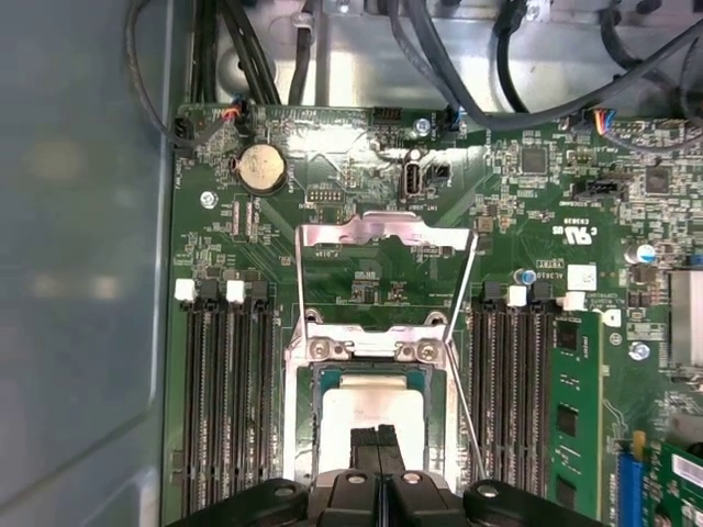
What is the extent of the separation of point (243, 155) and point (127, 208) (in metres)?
0.054

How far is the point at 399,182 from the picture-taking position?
196 mm

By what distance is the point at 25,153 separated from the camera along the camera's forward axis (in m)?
0.102

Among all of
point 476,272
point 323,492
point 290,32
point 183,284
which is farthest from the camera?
point 290,32

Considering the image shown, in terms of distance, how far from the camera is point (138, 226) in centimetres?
16.7

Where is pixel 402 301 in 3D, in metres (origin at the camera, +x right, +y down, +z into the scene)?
(0.024, 0.015, 0.194)

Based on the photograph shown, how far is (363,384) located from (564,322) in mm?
87

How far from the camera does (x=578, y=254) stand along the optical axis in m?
0.197

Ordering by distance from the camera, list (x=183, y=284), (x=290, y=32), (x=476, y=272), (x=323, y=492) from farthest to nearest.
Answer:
(x=290, y=32) → (x=476, y=272) → (x=183, y=284) → (x=323, y=492)

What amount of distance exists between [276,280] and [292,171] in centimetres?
4.9

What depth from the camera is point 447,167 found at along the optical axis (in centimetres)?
18.7

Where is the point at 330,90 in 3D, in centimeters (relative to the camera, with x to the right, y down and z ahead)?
(-0.9, -8.6, 21.2)

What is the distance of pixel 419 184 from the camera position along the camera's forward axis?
18.1 centimetres

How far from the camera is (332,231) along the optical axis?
145 millimetres

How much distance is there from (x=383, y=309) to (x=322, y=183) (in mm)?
62

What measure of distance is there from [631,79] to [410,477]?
18.6cm

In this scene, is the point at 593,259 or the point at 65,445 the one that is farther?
the point at 593,259

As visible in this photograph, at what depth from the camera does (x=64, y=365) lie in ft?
0.402

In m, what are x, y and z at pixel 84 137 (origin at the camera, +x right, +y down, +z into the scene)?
(-0.079, -0.039, 0.128)

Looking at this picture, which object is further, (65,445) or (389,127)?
(389,127)

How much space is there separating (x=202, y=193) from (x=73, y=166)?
72 mm

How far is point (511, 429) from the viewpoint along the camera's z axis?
0.189 m
